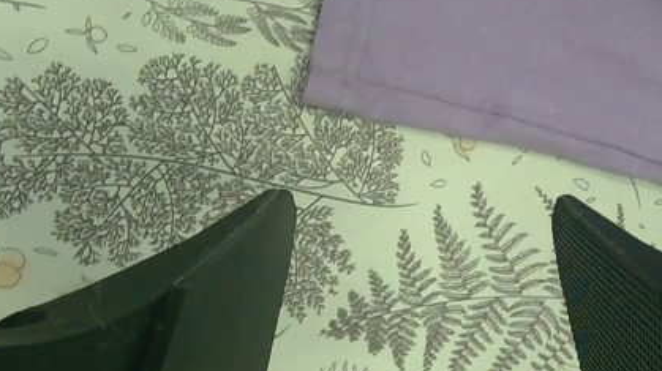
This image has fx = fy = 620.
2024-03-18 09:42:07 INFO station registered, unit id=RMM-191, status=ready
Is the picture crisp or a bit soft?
It's a bit soft and grainy, though the printed pattern is still easy to make out.
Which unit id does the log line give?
The log line gives the unit id as RMM-191.
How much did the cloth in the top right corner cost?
I can't tell its price from a photo.
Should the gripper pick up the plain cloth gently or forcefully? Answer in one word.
Gently
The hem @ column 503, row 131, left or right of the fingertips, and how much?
1.4in right, more or less.
